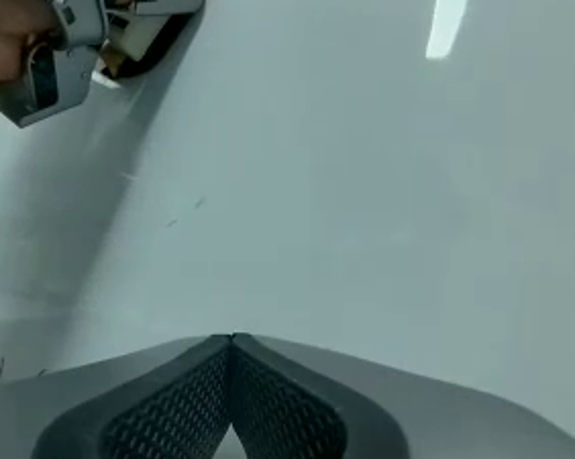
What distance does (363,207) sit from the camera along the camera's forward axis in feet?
0.54

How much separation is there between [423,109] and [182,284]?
0.18 m

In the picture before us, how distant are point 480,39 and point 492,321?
0.15 m

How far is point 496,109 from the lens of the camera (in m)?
0.14

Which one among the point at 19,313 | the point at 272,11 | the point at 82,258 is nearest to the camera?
the point at 272,11

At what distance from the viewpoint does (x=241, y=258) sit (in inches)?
7.28

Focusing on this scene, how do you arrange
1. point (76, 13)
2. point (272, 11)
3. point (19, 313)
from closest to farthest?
point (76, 13) → point (272, 11) → point (19, 313)

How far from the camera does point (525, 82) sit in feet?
0.45

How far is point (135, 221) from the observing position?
8.48 inches

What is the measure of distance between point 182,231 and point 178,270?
0.03 m

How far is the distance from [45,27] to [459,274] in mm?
272

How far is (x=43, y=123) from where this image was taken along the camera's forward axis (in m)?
0.28

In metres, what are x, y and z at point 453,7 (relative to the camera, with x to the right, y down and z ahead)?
(0.106, -0.129, 0.149)

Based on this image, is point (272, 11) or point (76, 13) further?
point (272, 11)

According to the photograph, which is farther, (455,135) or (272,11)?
(272,11)

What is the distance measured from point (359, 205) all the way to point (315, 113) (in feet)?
0.20

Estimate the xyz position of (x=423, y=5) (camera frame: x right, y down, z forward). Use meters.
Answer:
(0.089, -0.134, 0.155)

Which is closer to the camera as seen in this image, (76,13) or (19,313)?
(76,13)

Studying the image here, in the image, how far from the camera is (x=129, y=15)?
18.1 cm

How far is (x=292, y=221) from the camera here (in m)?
0.18

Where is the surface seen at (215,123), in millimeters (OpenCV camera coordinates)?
(-49, -72, 198)

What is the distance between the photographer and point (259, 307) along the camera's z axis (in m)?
0.18

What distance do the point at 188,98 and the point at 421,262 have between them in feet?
0.62
